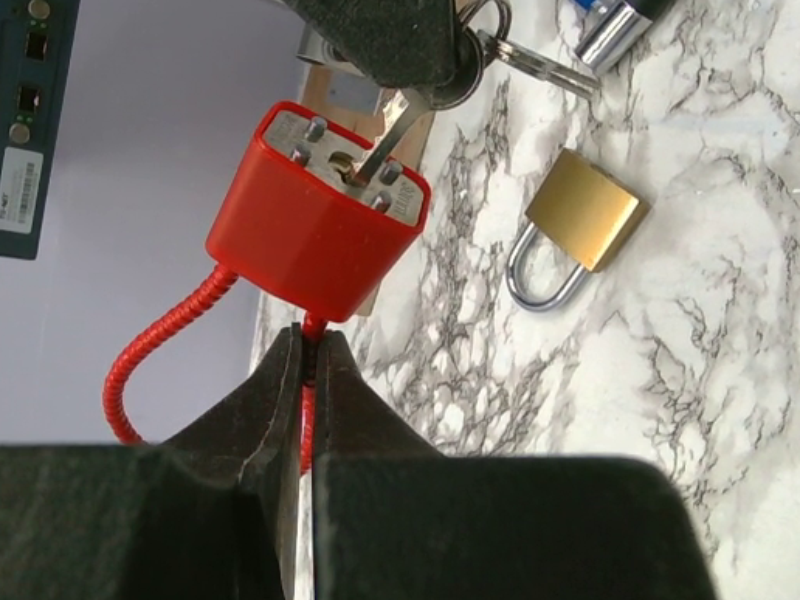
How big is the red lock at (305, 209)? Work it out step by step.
True size ≈ 3.2 cm
Edges: (236, 174), (397, 257)
Apparent size = √((397 − 236)² + (257 − 174)²) = 181 px
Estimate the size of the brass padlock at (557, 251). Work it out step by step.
True size ≈ 10.2 cm
Edges: (521, 306), (608, 175)
Apparent size = √((608 − 521)² + (306 − 175)²) = 157 px
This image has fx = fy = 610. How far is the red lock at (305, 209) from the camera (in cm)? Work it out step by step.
Distance = focal length × true size ÷ apparent size = 610 × 3.2 ÷ 181 = 10.8 cm
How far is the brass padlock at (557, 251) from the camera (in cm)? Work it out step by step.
Distance = focal length × true size ÷ apparent size = 610 × 10.2 ÷ 157 = 39.6 cm
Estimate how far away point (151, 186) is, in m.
0.663
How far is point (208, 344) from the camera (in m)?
0.738
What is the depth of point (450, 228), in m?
0.482
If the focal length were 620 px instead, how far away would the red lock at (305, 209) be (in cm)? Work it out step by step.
Distance = focal length × true size ÷ apparent size = 620 × 3.2 ÷ 181 = 11.0 cm
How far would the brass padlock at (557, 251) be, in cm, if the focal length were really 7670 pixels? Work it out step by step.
Distance = focal length × true size ÷ apparent size = 7670 × 10.2 ÷ 157 = 498.3 cm
